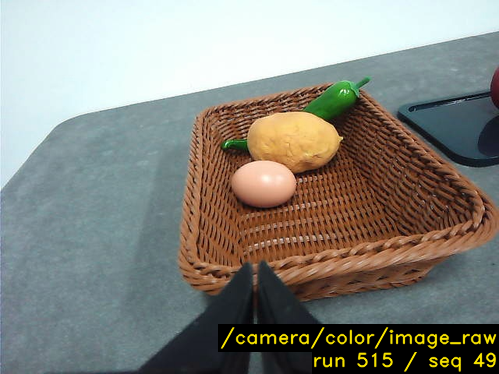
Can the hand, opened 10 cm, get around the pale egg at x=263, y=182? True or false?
true

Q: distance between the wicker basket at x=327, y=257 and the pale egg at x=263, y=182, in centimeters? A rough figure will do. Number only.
12

